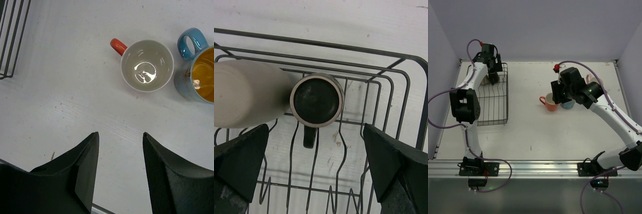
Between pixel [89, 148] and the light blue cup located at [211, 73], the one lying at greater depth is the light blue cup located at [211, 73].
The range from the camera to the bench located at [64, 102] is 40.2 cm.
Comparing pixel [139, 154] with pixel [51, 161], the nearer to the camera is pixel [51, 161].
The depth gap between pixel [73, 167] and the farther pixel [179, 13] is 26.2 cm.
